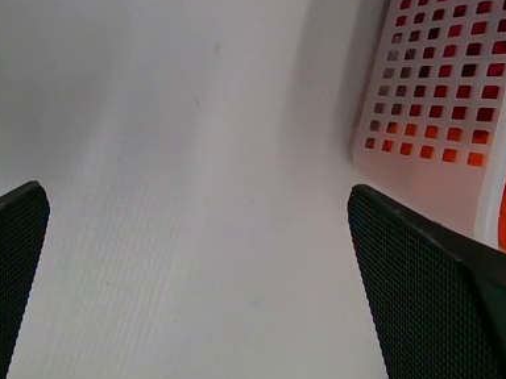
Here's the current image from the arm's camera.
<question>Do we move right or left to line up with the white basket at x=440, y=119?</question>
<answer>right</answer>
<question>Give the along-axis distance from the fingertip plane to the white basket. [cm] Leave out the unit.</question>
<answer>8.4</answer>
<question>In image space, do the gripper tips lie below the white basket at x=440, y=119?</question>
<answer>yes</answer>
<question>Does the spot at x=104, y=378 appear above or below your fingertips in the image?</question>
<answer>below</answer>
